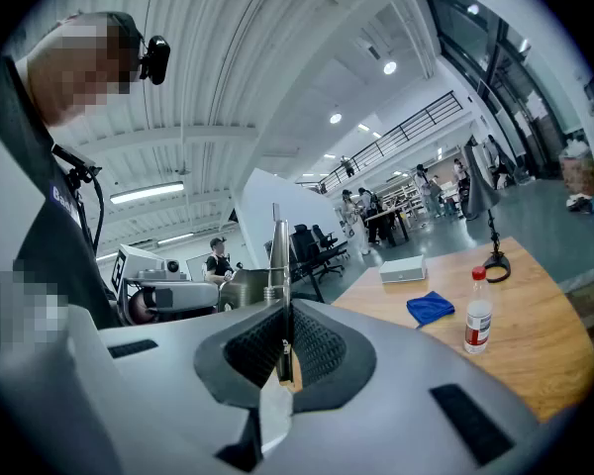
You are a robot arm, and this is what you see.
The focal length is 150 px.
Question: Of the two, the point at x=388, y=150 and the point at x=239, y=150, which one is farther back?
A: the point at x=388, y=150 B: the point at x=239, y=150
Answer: A

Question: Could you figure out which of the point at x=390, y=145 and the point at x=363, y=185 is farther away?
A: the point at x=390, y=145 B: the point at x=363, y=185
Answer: B

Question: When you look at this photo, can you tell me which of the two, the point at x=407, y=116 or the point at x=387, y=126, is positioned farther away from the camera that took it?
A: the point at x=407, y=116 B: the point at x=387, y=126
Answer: B

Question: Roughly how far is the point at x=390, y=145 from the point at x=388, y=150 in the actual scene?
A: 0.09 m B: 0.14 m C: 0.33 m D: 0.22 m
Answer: D

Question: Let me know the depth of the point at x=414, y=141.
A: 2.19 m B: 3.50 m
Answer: B

